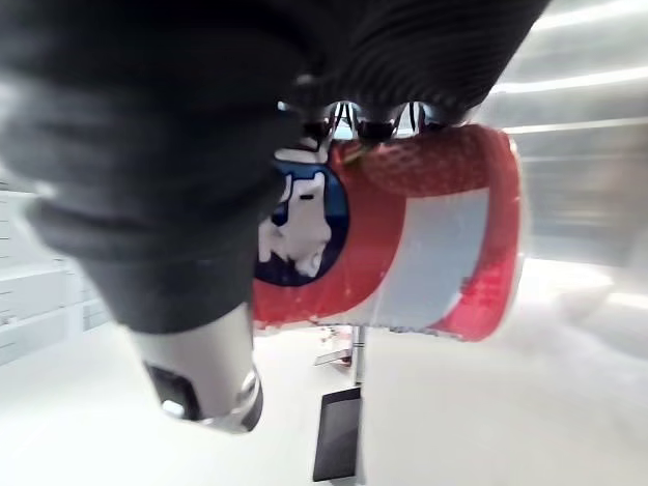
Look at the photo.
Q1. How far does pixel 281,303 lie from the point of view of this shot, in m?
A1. 0.097 m

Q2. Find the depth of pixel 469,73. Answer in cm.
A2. 7.7 cm

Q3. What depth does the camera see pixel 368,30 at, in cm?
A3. 6.3 cm

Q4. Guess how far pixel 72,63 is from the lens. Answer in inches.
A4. 1.6 in

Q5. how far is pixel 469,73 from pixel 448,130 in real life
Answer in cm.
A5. 2.6 cm

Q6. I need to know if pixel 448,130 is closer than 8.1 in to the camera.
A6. Yes

